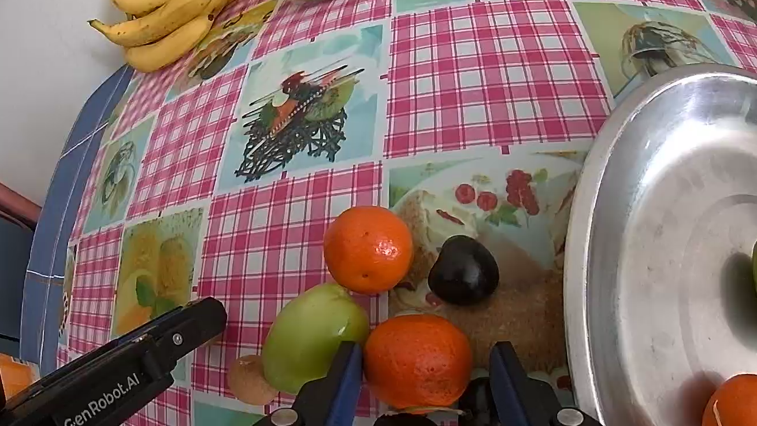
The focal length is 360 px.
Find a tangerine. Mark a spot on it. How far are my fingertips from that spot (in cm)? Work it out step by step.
Where the fingertips would meet: pixel (425, 358), depth ≈ 12.9 cm
Tangerine: pixel (416, 357), depth ≈ 11.3 cm
Ahead = object depth - fingertip depth = 11.3 - 12.9 = -1.6 cm
Right of the fingertips ≈ -0.3 cm
Down from the fingertips ≈ -0.5 cm
Distance = √(ahead² + right² + down²) = √((-1.6)² + (-0.3)² + (-0.5)²) = 1.7 cm
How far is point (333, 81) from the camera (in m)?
0.205
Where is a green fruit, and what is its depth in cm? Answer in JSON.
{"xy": [307, 333], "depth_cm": 12.6}
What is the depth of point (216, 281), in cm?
18.5
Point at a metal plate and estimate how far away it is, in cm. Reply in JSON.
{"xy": [708, 159], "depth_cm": 13.4}
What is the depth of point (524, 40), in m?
0.180
